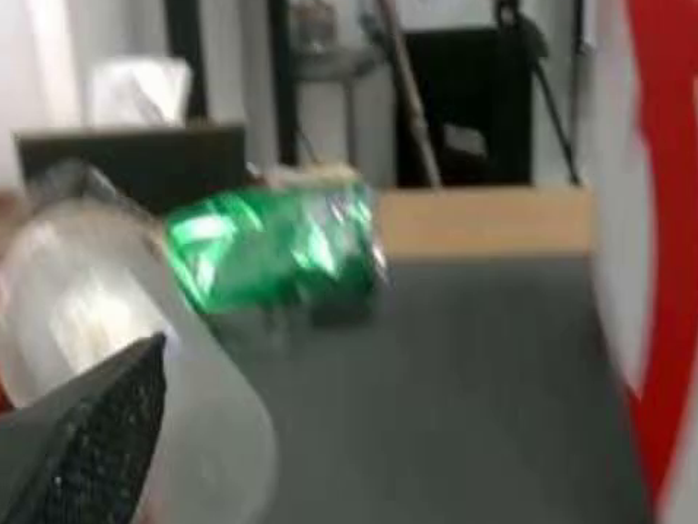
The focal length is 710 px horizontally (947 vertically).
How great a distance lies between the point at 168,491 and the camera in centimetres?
27.9

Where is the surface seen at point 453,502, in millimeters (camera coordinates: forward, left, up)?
(298, -45, -78)

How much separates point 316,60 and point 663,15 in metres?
1.795

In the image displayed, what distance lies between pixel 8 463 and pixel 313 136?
190.8cm

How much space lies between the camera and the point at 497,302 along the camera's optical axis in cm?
51.0

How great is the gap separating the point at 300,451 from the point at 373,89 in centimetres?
203.0

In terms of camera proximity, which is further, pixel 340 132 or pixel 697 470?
pixel 340 132

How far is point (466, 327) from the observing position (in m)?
0.470

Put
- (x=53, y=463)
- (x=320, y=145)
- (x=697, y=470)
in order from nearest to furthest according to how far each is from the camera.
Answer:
(x=53, y=463)
(x=697, y=470)
(x=320, y=145)

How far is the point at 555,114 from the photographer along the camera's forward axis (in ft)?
8.186

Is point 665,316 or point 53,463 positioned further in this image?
point 665,316

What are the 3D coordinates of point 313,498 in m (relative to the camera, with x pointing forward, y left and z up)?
(0.316, 0.015, -0.080)

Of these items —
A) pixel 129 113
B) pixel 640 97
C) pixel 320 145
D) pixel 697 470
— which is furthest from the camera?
pixel 320 145

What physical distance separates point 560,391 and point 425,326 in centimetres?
12.5

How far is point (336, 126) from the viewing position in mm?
1968

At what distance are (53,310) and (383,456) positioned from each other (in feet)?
0.527

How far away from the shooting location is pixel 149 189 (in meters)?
0.795

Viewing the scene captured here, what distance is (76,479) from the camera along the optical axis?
95mm

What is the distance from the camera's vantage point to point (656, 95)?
0.799ft

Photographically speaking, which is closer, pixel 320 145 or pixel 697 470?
pixel 697 470

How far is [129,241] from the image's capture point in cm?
36.6

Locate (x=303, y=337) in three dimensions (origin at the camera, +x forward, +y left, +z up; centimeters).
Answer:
(47.8, 2.9, -3.9)

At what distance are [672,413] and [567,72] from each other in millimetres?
2489
